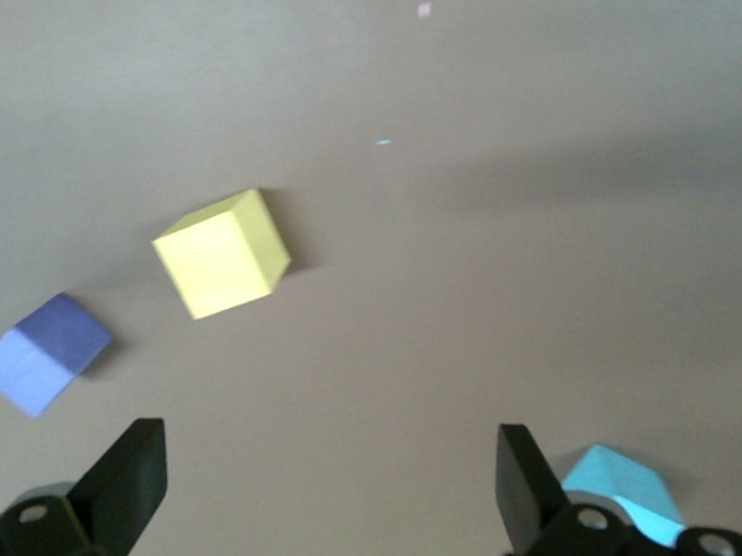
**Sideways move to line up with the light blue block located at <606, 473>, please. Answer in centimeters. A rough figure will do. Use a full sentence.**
Taken left-right from the claw, the light blue block located at <606, 473> is located 20cm right.

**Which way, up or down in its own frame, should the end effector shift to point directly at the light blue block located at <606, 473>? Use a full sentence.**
To aim directly at the light blue block located at <606, 473>, the end effector must shift, in its own frame, down.

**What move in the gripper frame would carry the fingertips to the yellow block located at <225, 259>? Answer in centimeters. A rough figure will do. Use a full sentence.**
Using the gripper's own axes, the move from the fingertips to the yellow block located at <225, 259> is 9cm left, 3cm up and 22cm forward.

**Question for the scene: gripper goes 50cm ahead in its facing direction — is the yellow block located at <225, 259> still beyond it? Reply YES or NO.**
NO

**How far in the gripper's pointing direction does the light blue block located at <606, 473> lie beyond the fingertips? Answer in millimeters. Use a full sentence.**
Along the gripper's pointing direction, the light blue block located at <606, 473> lies ahead of the fingertips by 266mm.

